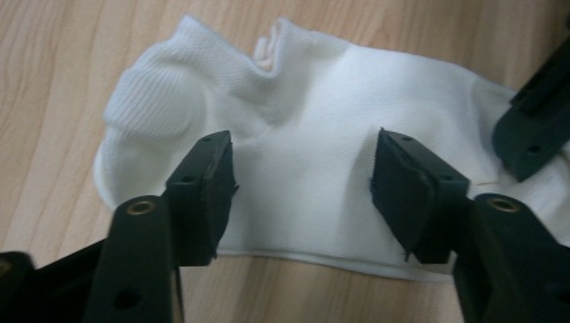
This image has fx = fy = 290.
Looking through the camera, the sock at (x=316, y=135) is about 0.11 meters away.
Looking through the camera, the spot at (x=133, y=34) is about 0.13 meters away.
Looking through the camera, the spot at (x=219, y=101) is about 0.11 meters away.
Looking through the camera, the spot at (x=299, y=283) is about 0.10 meters away.
